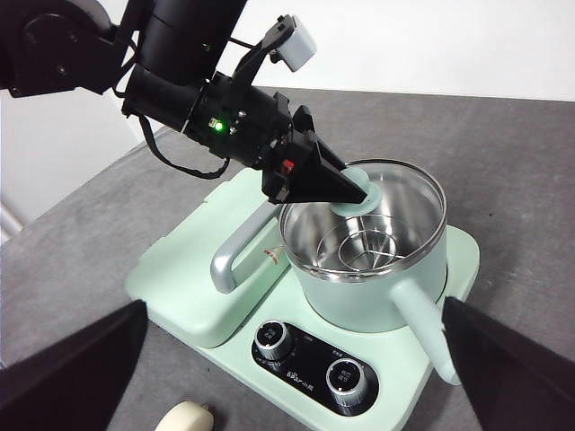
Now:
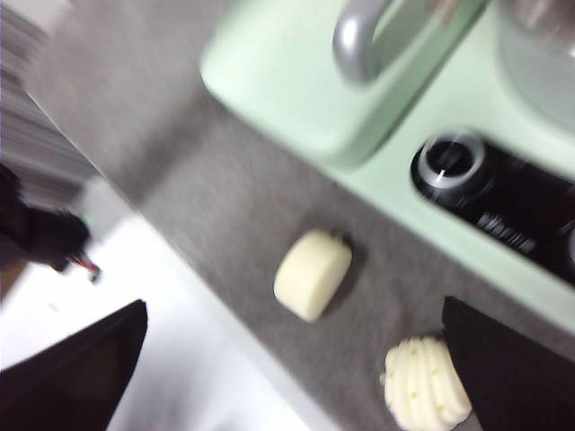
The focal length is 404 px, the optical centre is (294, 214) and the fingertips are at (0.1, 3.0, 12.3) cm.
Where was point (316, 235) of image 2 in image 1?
[186, 403]
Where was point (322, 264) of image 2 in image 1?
[188, 420]
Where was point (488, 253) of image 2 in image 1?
[292, 397]
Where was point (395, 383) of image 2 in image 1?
out of view
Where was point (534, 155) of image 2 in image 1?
[317, 333]
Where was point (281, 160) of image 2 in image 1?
[171, 352]
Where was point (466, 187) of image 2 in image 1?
[279, 352]
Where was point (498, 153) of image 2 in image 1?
[298, 334]
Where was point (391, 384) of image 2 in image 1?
out of view
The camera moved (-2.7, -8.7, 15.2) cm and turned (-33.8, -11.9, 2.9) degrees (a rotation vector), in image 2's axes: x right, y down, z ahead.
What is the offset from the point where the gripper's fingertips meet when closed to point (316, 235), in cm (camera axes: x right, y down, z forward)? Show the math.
In image 1: (186, 403)
Lens distortion: small
With the camera's turn undone = (186, 403) rotated by (33.8, 11.9, -2.9) degrees = (283, 152)
Shift in y = 152 - 235 = -83 px
Pixels from centre = 152 - 214 = -62 px
Depth = (focal length * move down - pixels from centre * move ahead) / shift = (404 * (-8.7) - (-62) * 15.2) / (-83) = (-3514.8 - (-942.4)) / (-83) = -2572.4 / (-83) = 31.0 cm
Right of the camera = (x - centre x) * depth / focal length = (316 - 294) * 31.0 / 404 = 1.7 cm
Down from the camera = (y - centre y) * depth / focal length = (235 - 214) * 31.0 / 404 = 1.6 cm
From the fingertips = (right, down, depth) - fingertips = (1.7, 1.6, 31.0) - (0.1, 3.0, 12.3) = (1.6, -1.4, 18.7) cm
Between the fingers? no
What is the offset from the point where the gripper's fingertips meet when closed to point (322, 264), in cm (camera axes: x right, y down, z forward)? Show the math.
In image 1: (188, 420)
Lens distortion: small
With the camera's turn undone = (188, 420) rotated by (33.8, 11.9, -2.9) degrees = (286, 166)
Shift in y = 166 - 264 = -98 px
Pixels from centre = 166 - 214 = -48 px
Depth = (focal length * move down - pixels from centre * move ahead) / shift = (404 * (-8.7) - (-48) * 15.2) / (-98) = (-3514.8 - (-729.6)) / (-98) = -2785.2 / (-98) = 28.4 cm
Right of the camera = (x - centre x) * depth / focal length = (322 - 294) * 28.4 / 404 = 2.0 cm
Down from the camera = (y - centre y) * depth / focal length = (264 - 214) * 28.4 / 404 = 3.5 cm
From the fingertips = (right, down, depth) - fingertips = (2.0, 3.5, 28.4) - (0.1, 3.0, 12.3) = (1.9, 0.5, 16.1) cm
Between the fingers? no
